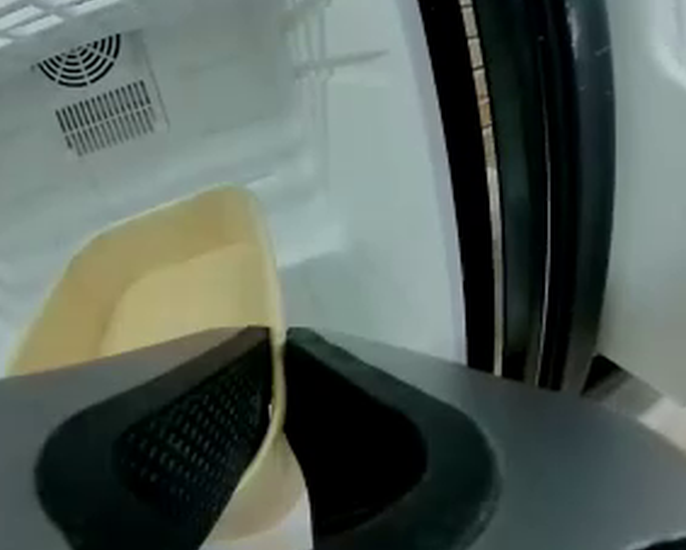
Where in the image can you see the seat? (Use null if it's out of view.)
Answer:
null
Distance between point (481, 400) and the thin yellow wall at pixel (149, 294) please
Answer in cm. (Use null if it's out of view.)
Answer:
17.8
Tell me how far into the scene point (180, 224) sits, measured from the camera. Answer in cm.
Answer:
19.6
